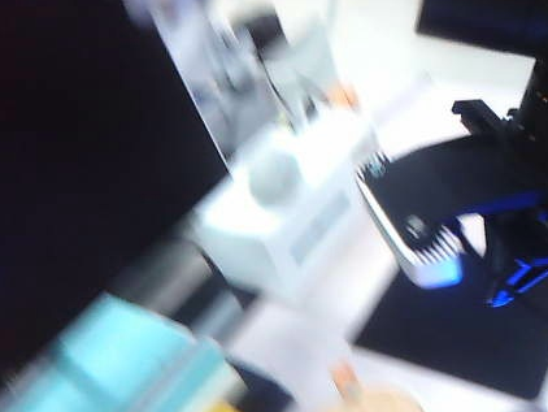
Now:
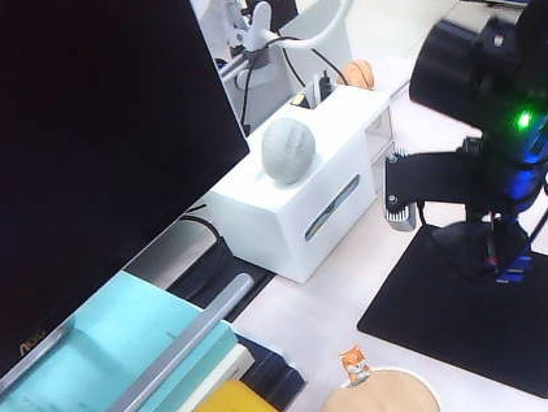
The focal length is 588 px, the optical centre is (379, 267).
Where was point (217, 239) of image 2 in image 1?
[203, 259]
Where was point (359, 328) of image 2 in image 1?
[352, 342]
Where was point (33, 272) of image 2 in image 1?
[14, 302]
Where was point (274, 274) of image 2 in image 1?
[264, 295]
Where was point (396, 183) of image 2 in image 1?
moved
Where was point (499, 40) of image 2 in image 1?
moved
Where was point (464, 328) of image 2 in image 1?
[452, 337]
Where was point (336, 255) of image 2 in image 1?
[324, 270]
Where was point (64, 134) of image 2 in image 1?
[39, 165]
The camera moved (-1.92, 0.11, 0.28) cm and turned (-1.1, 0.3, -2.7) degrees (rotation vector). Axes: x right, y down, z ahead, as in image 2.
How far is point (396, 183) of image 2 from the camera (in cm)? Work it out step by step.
In image 1: it moved, so can't triangulate
Depth ≈ 49.4 cm
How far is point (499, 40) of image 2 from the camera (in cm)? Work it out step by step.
In image 1: it moved, so can't triangulate
Depth ≈ 39.6 cm
